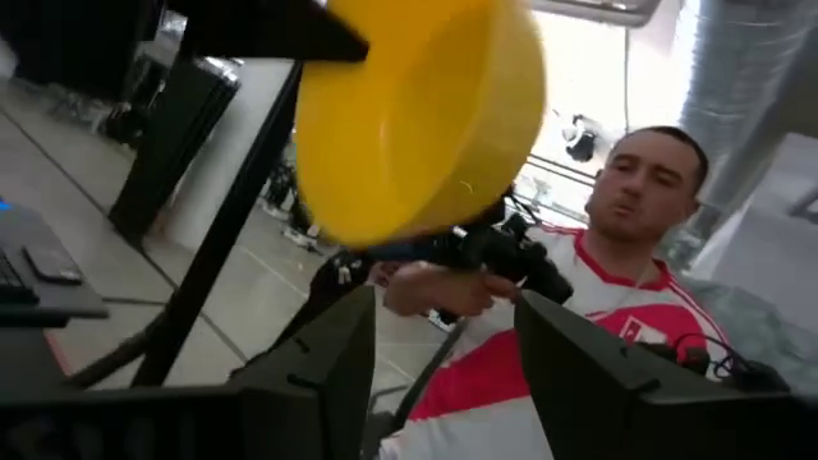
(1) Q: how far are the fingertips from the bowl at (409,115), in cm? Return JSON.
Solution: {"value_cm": 12.3}
